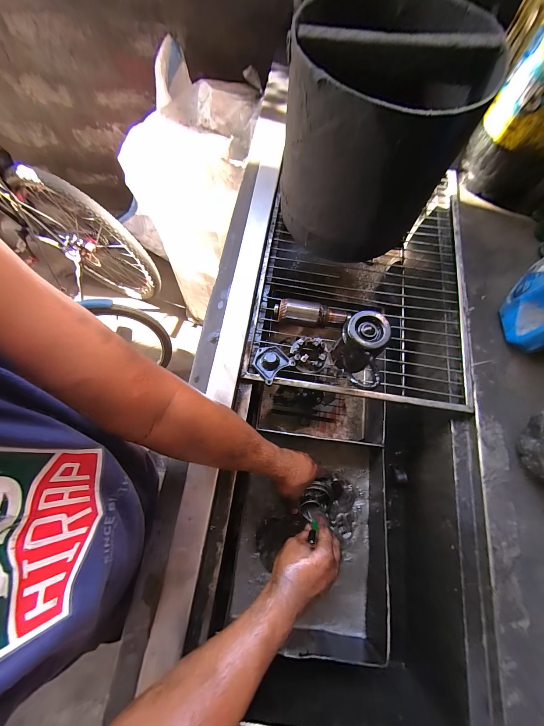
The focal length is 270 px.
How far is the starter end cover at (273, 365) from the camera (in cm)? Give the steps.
Edge pixels: (258, 374), (283, 352)
True size ≈ 6.3 cm
Size in the image = √((283 - 258)² + (374 - 352)²) = 33 px
Distance from the camera = focal length · true size / size in the image = 270 · 6.3 / 33 = 51.5 cm
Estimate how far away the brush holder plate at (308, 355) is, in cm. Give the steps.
Edge pixels: (289, 354), (327, 354)
True size ≈ 7.4 cm
Size in the image = 327 - 289 = 38 px
Distance from the camera = focal length · true size / size in the image = 270 · 7.4 / 38 = 52.6 cm
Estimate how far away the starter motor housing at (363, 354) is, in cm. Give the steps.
Edge pixels: (370, 310), (352, 384)
True size ≈ 13.0 cm
Size in the image = √((370 - 352)² + (384 - 310)²) = 76 px
Distance from the camera = focal length · true size / size in the image = 270 · 13.0 / 76 = 46.2 cm
